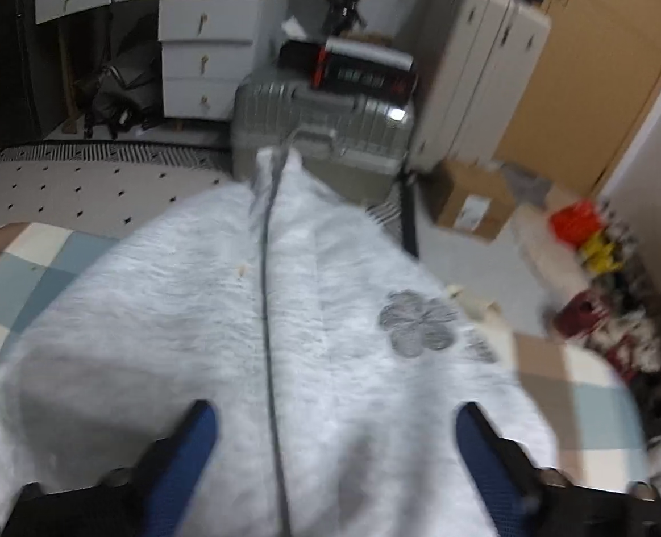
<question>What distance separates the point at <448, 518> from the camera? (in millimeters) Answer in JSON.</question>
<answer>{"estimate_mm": 101}</answer>
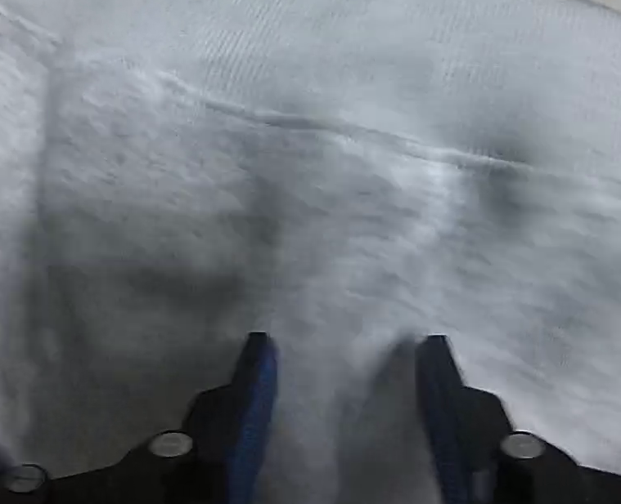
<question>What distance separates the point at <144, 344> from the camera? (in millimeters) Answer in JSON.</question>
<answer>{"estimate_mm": 134}</answer>
